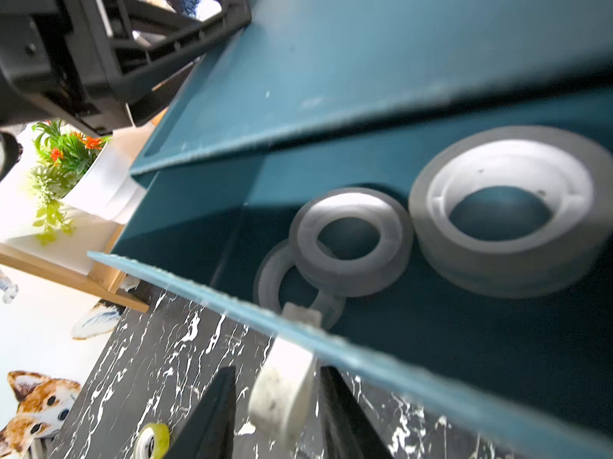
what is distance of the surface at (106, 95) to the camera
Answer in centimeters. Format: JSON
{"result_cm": 11}
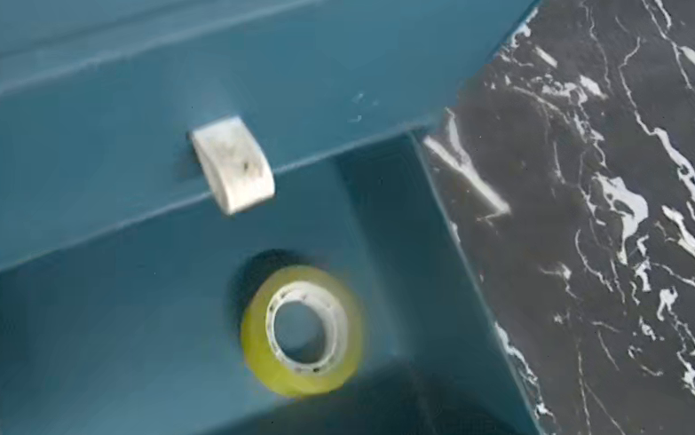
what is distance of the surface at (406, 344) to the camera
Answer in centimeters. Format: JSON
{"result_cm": 27}
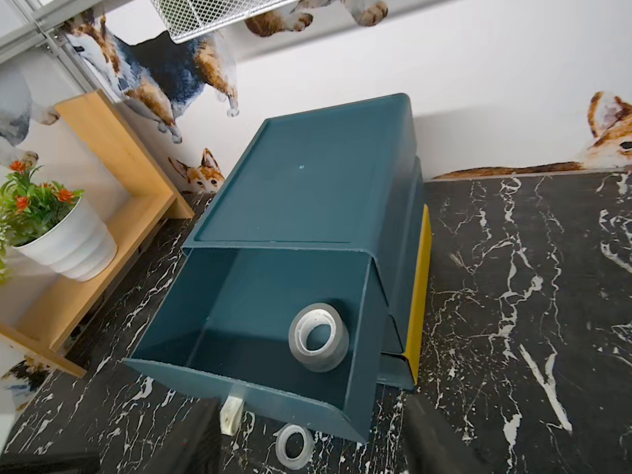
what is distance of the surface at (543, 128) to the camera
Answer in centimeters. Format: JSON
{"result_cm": 49}
